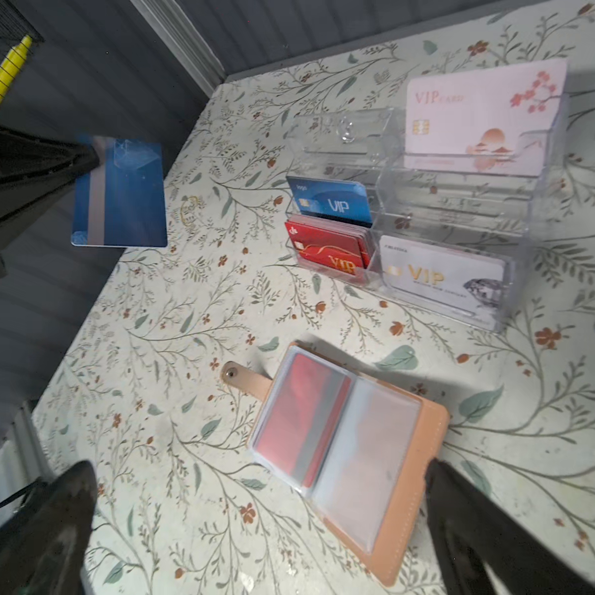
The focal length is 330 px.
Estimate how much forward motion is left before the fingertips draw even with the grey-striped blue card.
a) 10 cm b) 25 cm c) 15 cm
c
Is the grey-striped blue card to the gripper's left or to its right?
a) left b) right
a
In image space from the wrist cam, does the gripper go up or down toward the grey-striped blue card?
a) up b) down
a
